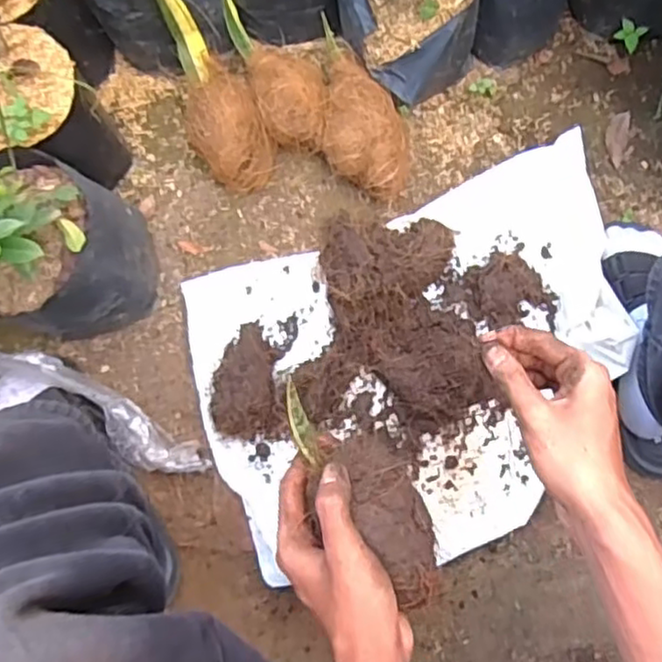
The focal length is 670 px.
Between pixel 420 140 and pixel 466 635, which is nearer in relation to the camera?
pixel 466 635

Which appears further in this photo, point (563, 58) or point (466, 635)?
point (563, 58)

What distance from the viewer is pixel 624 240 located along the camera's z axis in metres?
0.699

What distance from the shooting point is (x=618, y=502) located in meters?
0.374

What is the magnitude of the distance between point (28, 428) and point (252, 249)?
35.6cm

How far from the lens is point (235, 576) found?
27.43 inches

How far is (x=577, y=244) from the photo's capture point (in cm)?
70.8

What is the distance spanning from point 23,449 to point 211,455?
0.859ft

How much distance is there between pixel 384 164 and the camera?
72.6 centimetres

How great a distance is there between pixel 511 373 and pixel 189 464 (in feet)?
1.234

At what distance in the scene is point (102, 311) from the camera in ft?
2.232

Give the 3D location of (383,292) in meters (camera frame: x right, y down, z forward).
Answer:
(0.056, -0.042, 0.692)

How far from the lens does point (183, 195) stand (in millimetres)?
793

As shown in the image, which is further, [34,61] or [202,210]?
[202,210]

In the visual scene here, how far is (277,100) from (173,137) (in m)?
0.154

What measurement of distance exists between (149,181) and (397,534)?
0.537 meters

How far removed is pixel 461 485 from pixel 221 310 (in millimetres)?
312

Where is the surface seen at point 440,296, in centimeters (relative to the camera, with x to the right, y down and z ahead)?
(12.5, -4.1, 74.8)

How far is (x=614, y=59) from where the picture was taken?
798 mm

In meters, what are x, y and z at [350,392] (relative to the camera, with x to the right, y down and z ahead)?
(0.024, 0.062, 0.724)

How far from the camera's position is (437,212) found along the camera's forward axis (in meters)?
0.758
